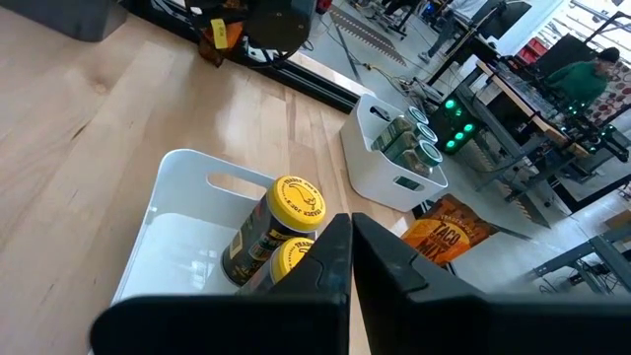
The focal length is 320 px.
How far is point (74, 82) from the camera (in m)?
0.354
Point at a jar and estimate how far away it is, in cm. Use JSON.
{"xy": [286, 217], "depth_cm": 23.8}
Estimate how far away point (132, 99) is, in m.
0.384
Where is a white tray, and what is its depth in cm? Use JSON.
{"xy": [376, 173], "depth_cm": 47.2}
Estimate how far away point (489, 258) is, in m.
2.420
